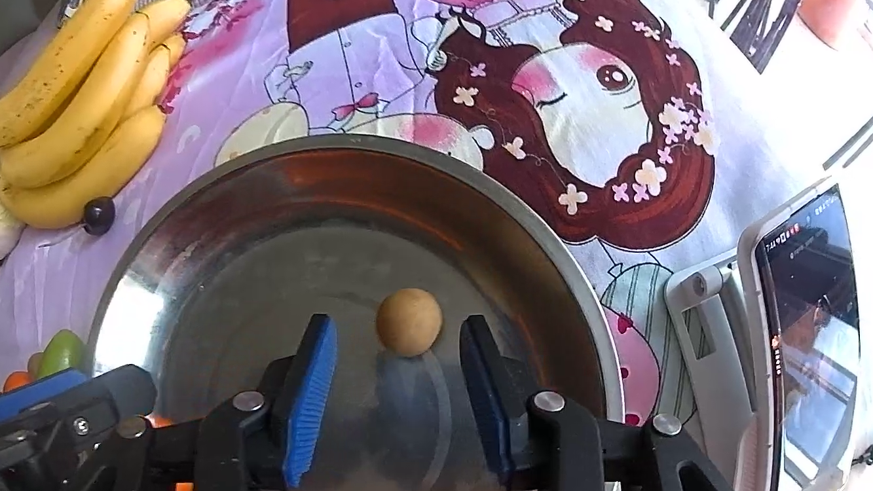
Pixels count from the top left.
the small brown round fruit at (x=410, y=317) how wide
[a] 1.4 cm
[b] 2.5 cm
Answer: b
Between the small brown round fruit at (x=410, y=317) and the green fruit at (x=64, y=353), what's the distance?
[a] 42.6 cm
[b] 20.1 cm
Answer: b
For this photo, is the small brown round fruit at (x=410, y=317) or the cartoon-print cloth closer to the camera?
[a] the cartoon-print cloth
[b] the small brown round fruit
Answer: b
